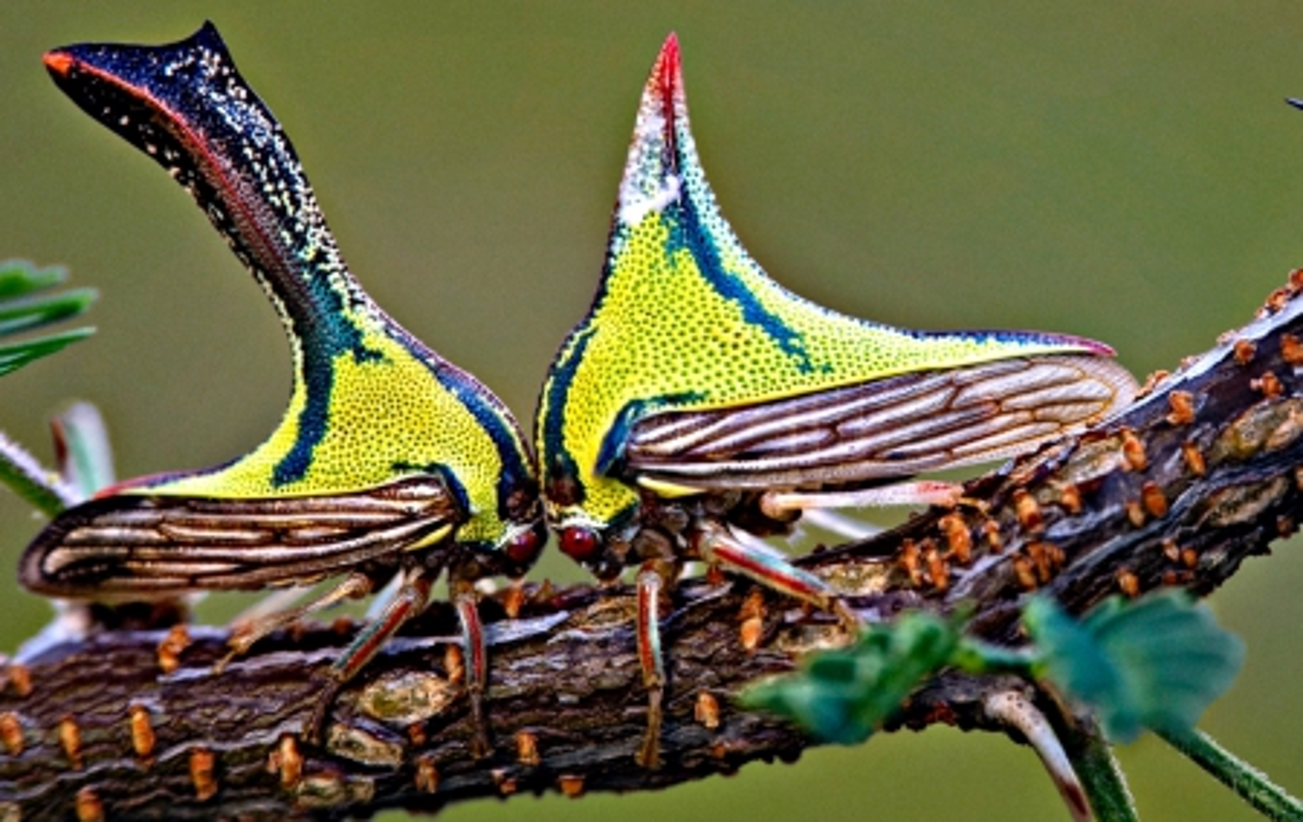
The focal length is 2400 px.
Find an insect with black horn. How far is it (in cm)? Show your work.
Location: (346, 412)
Edge pixels: (154, 47), (479, 748)
Size in pixels = sqrt((479 - 154)^2 + (748 - 47)^2) = 773 px
Physical size ≈ 1.3 cm
Distance = focal length * physical size / size in pixels = 2400 * 1.3 / 773 = 4.0 cm
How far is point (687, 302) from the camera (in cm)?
4.1
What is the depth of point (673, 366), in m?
0.040
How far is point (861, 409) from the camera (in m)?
0.039
